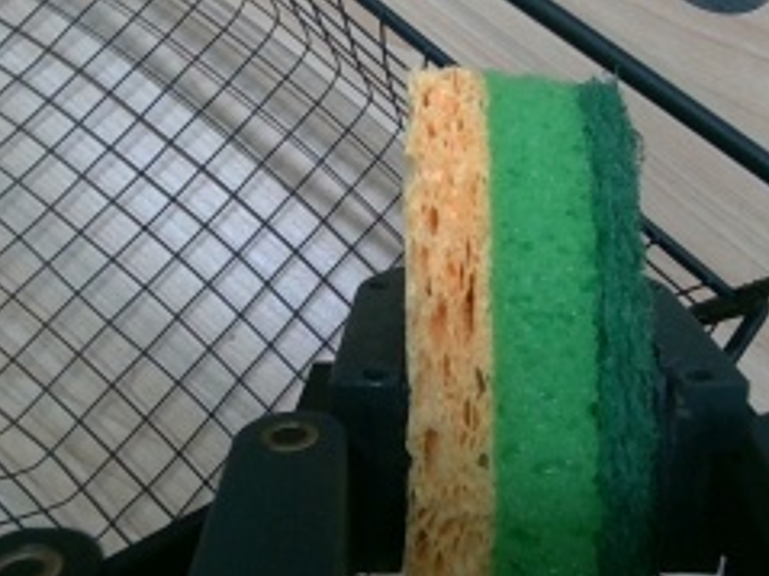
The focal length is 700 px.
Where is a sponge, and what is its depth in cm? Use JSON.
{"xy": [532, 436], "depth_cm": 7.0}
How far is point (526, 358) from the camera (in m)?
0.07
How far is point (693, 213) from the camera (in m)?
0.23
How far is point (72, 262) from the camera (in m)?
0.21
